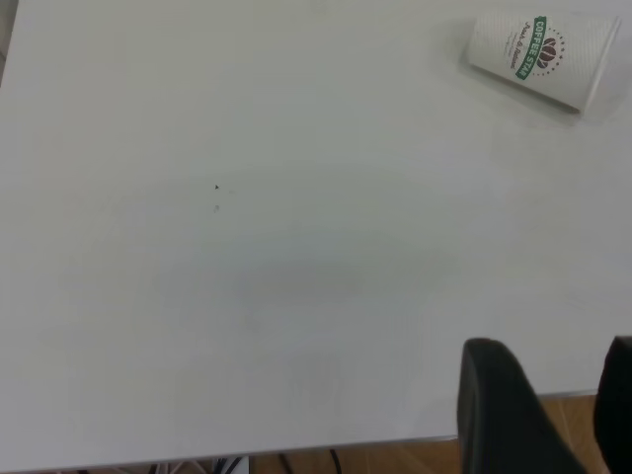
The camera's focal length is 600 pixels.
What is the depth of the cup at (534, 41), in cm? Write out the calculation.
True size ≈ 12.7 cm
Edges: (476, 21), (605, 66)
Size in the image = √((605 − 476)² + (66 − 21)²) = 137 px
Depth = focal length × true size ÷ size in the image = 600 × 12.7 ÷ 137 = 55.6 cm
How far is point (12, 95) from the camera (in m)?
0.616
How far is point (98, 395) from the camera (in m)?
0.482
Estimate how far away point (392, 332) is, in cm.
49.6
